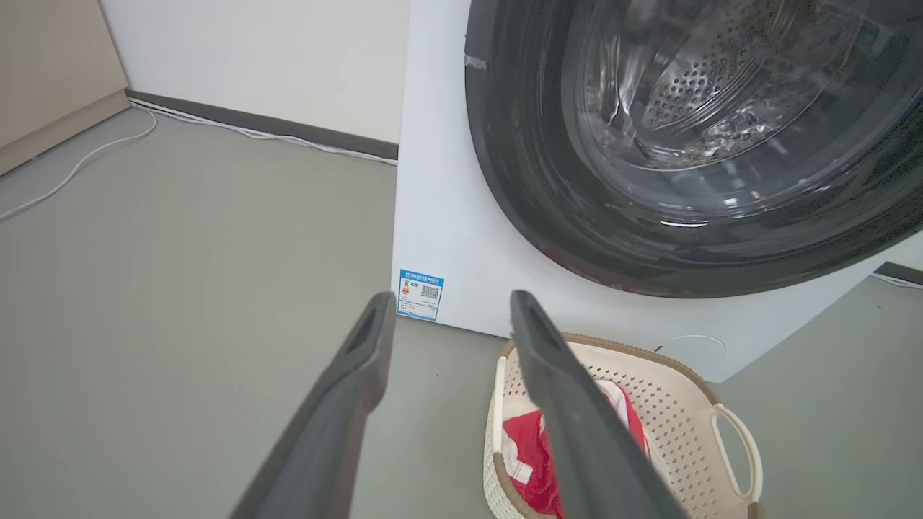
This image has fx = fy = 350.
How much jaw opening does the blue-edged label located at (418, 287) require? Round it.
Answer:
approx. 7 cm
closer one? the garment located at (523, 445) / the blue-edged label located at (418, 287)
Answer:
the garment
Judging from the image, how far is the blue-edged label located at (418, 287) from the basket located at (678, 406)? Round it.
Answer:
approx. 40 cm
